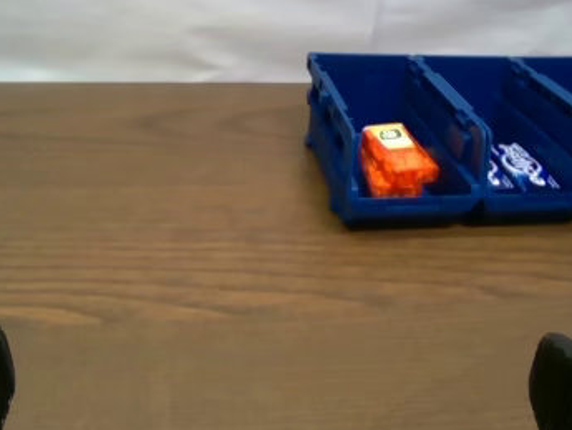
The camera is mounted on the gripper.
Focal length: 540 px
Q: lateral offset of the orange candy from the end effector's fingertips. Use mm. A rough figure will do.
83mm right
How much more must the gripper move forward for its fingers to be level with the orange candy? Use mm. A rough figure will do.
291mm
